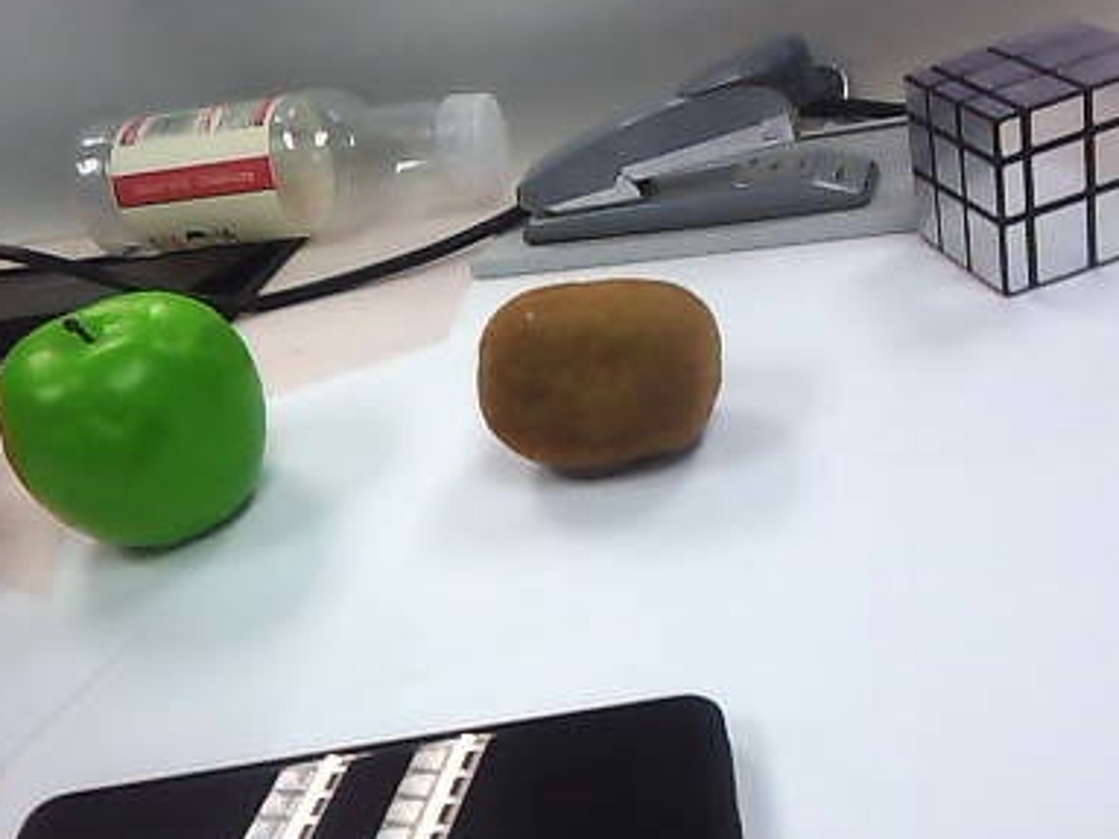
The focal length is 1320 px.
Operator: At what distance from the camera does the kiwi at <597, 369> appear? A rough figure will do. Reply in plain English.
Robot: Depth: 36 cm.
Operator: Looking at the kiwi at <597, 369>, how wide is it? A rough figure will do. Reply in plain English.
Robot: 7 cm
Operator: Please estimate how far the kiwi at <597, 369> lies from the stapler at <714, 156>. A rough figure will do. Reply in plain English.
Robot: Estimated: 17 cm.
